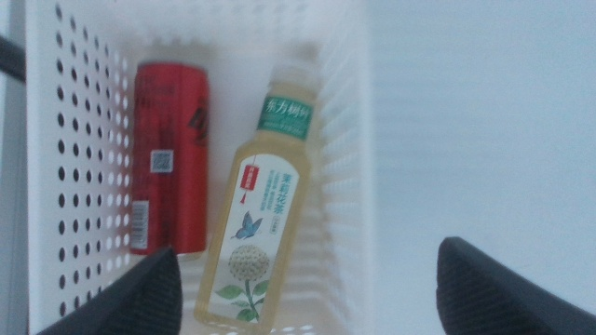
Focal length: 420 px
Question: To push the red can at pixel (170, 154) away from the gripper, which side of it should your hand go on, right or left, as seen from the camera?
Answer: right

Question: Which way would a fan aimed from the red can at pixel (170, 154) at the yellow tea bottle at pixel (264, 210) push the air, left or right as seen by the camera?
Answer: right

